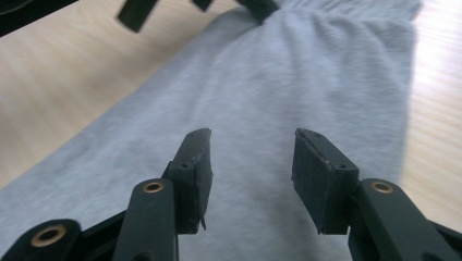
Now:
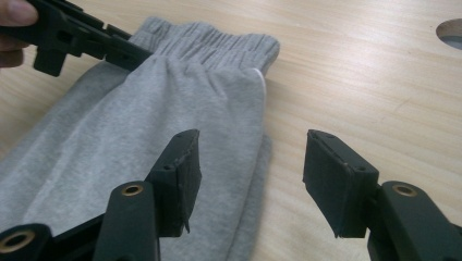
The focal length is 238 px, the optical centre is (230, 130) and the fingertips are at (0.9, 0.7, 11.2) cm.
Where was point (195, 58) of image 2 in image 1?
[335, 11]
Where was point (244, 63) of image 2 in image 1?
[391, 17]
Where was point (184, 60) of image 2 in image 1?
[324, 12]
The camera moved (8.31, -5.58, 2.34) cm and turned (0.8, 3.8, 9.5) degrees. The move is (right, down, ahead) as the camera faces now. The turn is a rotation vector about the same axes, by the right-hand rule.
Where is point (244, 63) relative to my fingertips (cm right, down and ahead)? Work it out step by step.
In image 1: (391, 17)
Lens distortion: small
Corrected for the turn = (391, 17) rotated by (-0.8, -3.8, -9.5) degrees = (349, 3)
Parallax in x = 349 - 244 = 105 px
Pixels from centre = 349 - 230 = 119 px
Depth = (focal length * move right - pixels from centre * move ahead) / parallax = (238 * 8.31 - 119 * 2.34) / 105 = (1977.78 - 278.46) / 105 = 1699.32 / 105 = 16.2 cm
Right of the camera = (x - centre x) * depth / focal length = (244 - 230) * 16.2 / 238 = 1.0 cm
Down from the camera = (y - centre y) * depth / focal length = (63 - 130) * 16.2 / 238 = -4.6 cm
From the fingertips = (right, down, depth) - fingertips = (1.0, -4.6, 16.2) - (0.9, 0.7, 11.2) = (0.1, -5.3, 5.0) cm
Is that point where the fingertips would close? no
